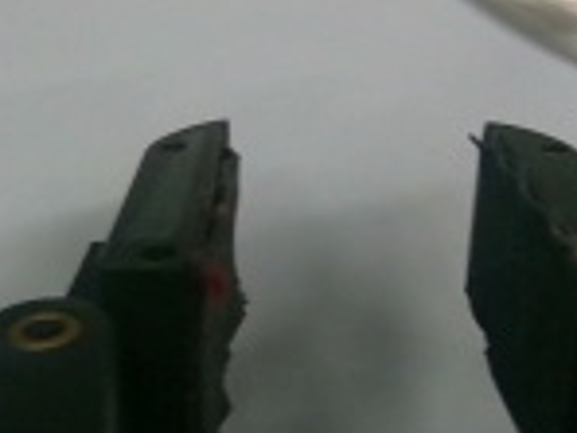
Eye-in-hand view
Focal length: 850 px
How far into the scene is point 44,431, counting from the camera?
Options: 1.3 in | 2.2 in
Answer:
2.2 in
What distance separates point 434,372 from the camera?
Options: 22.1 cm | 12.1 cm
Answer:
12.1 cm
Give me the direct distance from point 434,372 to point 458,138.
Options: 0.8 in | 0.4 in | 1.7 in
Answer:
1.7 in
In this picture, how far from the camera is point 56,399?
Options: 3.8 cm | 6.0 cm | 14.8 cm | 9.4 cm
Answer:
6.0 cm
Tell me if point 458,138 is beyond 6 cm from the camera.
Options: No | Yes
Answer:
Yes
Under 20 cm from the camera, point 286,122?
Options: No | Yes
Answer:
Yes
